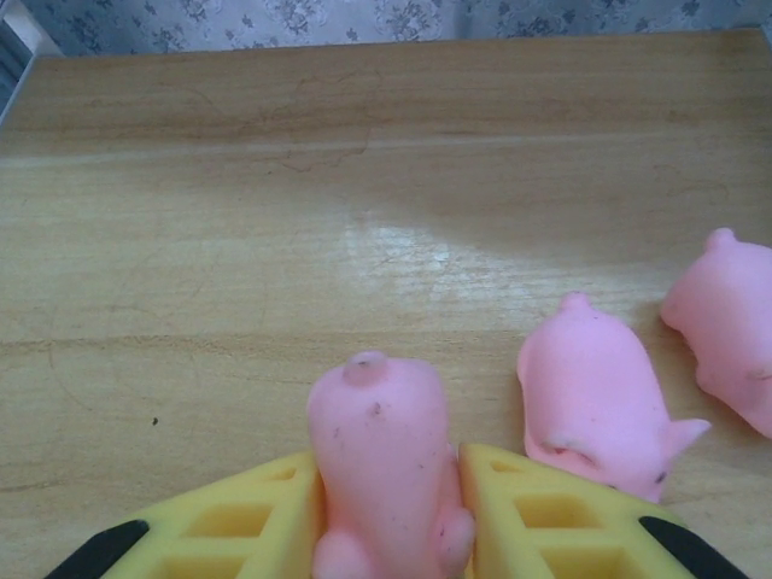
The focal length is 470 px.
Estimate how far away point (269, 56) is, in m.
0.186
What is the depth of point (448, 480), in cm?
8.3
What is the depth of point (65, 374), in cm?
13.2
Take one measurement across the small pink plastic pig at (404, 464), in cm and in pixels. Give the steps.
Actual size ≈ 2.5 cm
Endpoints: (319, 467), (456, 463)
Apparent size = sqrt((456 - 319)^2 + (467 - 463)^2) = 137 px
